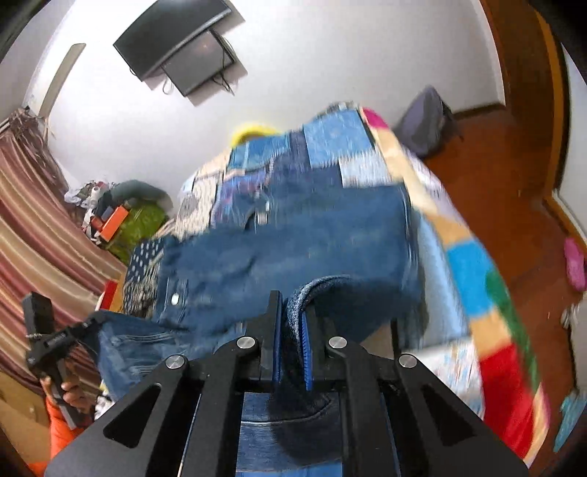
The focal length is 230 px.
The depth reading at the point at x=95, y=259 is one thousand three hundred eighty-two millimetres.
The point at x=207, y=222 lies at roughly six hundred forty-five millimetres from the camera.
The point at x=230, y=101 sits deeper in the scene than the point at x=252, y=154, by four hundred thirty-five millimetres.
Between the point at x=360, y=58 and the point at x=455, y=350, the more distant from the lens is the point at x=360, y=58.
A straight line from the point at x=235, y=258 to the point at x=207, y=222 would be three hundred fourteen millimetres long.
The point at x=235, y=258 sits three hundred eighty-two millimetres from the camera.
